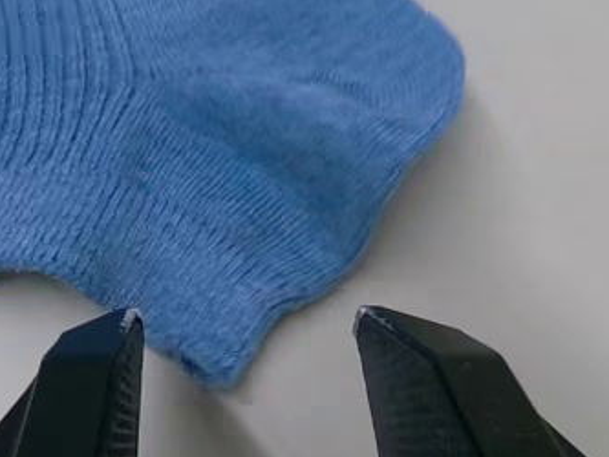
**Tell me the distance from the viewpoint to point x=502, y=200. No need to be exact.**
Depth: 12 cm.

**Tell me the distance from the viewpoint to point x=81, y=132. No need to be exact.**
Depth: 12 cm.

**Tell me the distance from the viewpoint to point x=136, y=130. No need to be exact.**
Depth: 12 cm.

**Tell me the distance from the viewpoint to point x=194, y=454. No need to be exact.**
Depth: 10 cm.

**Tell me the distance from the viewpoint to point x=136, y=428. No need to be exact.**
Depth: 9 cm.

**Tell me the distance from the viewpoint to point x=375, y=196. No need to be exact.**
Depth: 11 cm.

